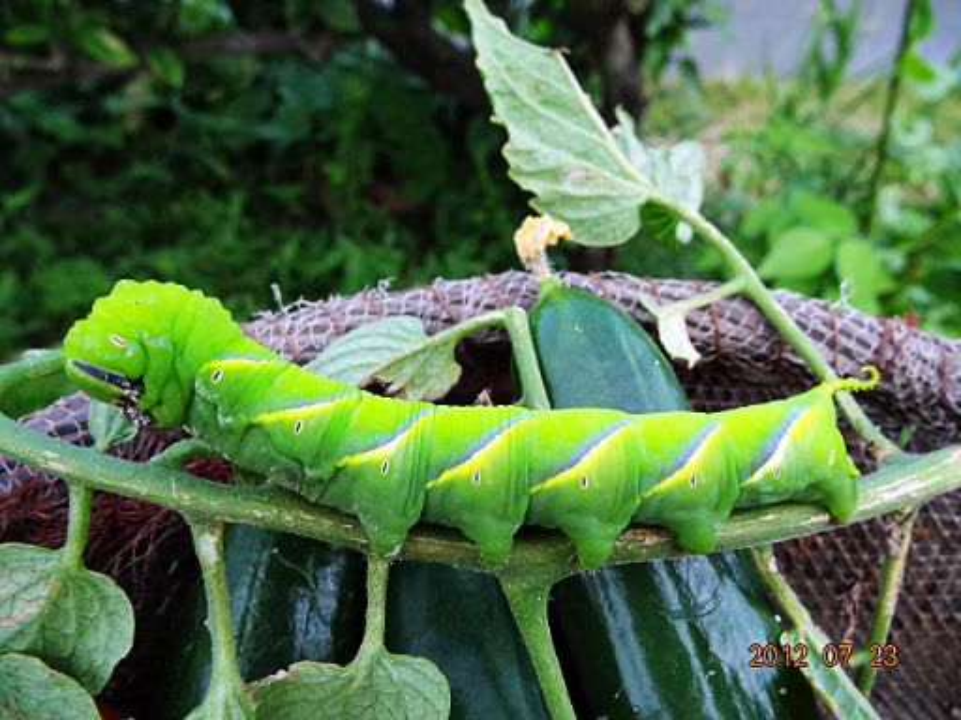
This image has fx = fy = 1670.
distance from camera to the green leaf at column 393, row 359, in metres? Number only.
0.189
In the actual world, the thin branch at column 888, row 591 is how far from the hairy stem at column 781, row 321, in metres? Number only.
0.035
Which object, the surface at column 447, row 494 or the surface at column 320, row 610, has more distance to the camera?
surface at column 320, row 610
distance the green leaf at column 393, row 359 and the surface at column 447, row 494
I need it in metres. Number only.
0.034
From this vantage point, how far off is the thin branch at column 888, row 591, in metres? Number only.
0.194
How much distance separates the camera from the hairy stem at column 781, row 321, in metres? Number only.
0.204
What's the distance from my viewpoint to the surface at column 714, row 608, in metres? Number only.
0.184
